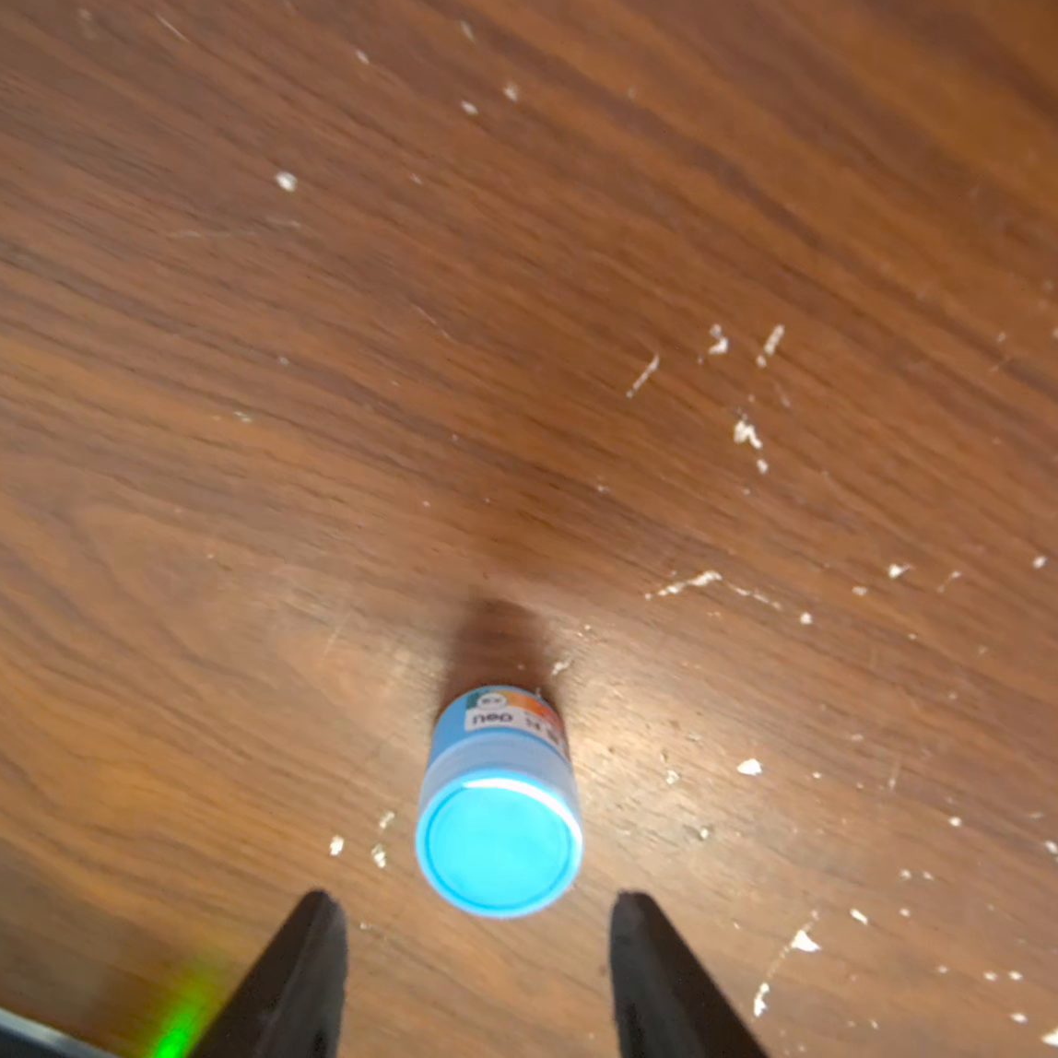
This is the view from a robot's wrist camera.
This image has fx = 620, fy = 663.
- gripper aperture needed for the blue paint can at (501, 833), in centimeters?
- 3.0 centimeters.
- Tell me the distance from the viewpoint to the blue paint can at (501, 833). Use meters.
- 0.122 meters.
